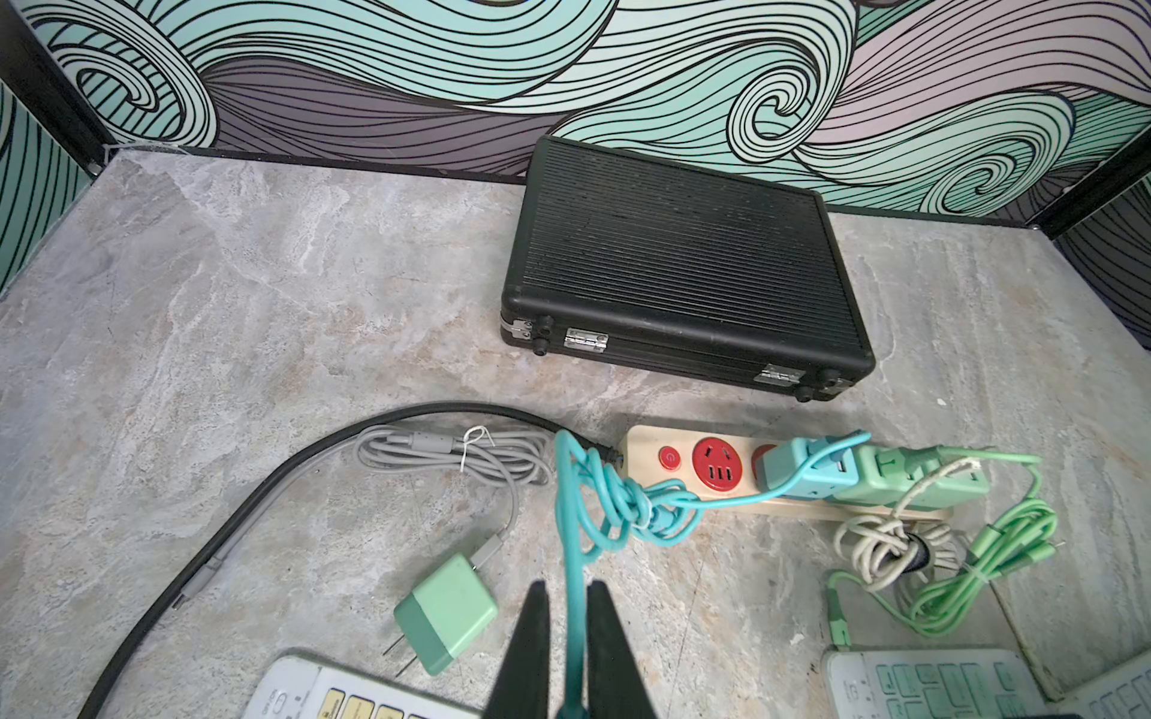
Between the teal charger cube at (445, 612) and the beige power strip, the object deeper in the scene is the beige power strip.
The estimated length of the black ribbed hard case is 11 inches.
